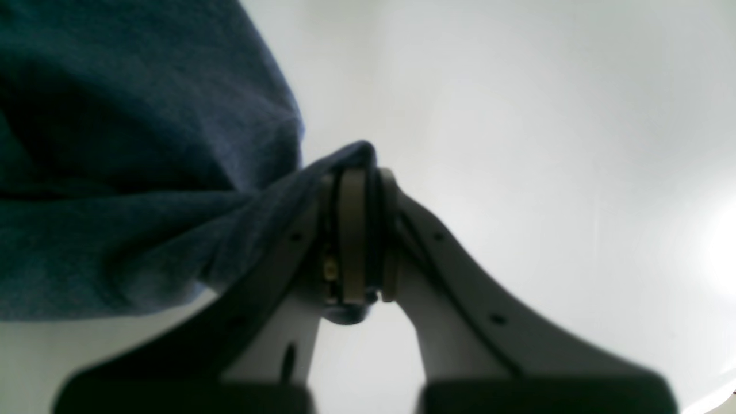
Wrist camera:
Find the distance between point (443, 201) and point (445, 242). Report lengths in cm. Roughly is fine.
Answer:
11 cm or so.
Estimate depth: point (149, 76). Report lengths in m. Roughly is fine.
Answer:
Looks like 0.13 m.
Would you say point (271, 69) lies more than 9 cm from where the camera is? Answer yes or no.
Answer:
Yes.
